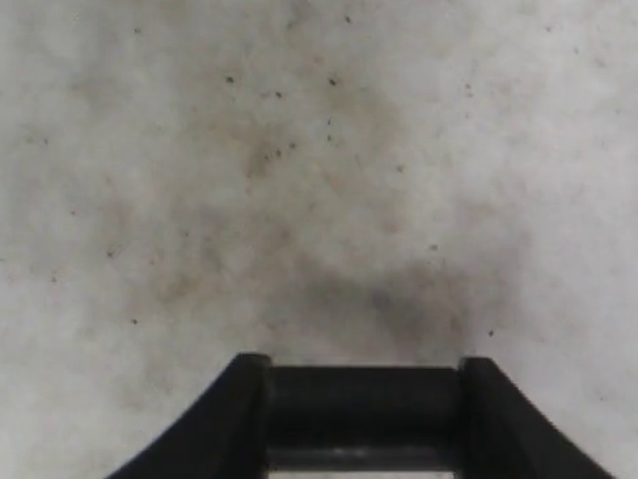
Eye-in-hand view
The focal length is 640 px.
The distance between the lens and pixel (x=349, y=142) is 14 cm.
The estimated distance from the short black cylindrical sleeve at (x=364, y=416) to pixel (x=165, y=323) is 5 cm.
In the comparison between the short black cylindrical sleeve at (x=364, y=416) and pixel (x=165, y=323), the closer to the camera is the short black cylindrical sleeve at (x=364, y=416).
The distance between the camera and pixel (x=591, y=138) comes out to 13 cm.
The distance separating pixel (x=130, y=337) and pixel (x=94, y=43) is roughly 6 cm.
